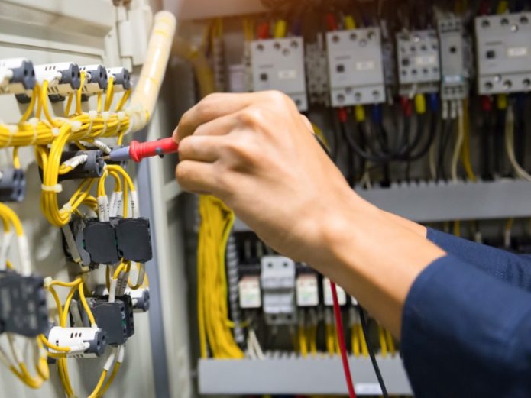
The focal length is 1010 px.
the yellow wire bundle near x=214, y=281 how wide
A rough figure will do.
Looks like 4 cm.
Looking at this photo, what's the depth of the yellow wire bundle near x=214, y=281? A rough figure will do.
Somewhere near 154 cm.
